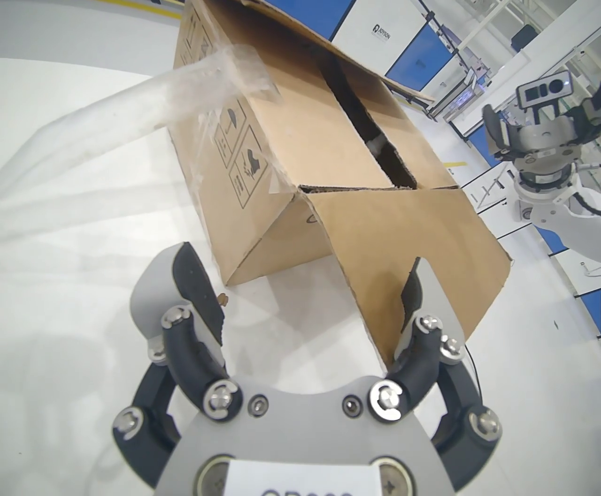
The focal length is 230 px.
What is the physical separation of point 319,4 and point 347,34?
0.557 m

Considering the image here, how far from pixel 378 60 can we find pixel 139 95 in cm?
401.6

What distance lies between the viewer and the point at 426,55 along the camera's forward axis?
335.1 cm

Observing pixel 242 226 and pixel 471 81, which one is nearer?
pixel 242 226

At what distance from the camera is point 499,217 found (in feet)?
8.141

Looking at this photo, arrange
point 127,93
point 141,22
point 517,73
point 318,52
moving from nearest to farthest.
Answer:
point 127,93 → point 318,52 → point 141,22 → point 517,73

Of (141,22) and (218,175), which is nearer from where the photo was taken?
(218,175)

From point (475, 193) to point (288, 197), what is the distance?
3124mm

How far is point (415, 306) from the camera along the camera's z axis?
0.094 metres

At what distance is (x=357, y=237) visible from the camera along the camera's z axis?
0.127 meters

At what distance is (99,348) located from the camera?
16.6 centimetres

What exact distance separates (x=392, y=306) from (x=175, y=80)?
0.194m

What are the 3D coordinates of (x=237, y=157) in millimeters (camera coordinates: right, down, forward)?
(-50, -67, 162)

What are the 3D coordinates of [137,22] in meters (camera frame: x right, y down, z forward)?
(-1.071, -1.426, 1.268)

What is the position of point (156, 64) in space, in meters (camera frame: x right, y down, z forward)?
(-0.854, -1.049, 1.195)

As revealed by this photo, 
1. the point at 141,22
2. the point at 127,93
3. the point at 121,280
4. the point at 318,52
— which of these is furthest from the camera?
the point at 141,22

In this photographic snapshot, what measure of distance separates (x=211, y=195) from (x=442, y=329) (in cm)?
20.8

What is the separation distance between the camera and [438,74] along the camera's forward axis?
3940 millimetres

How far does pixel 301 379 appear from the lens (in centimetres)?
24.1

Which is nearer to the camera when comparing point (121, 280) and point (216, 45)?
point (216, 45)

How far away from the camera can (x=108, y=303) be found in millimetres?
182

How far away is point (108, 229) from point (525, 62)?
7107mm

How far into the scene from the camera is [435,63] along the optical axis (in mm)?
3617
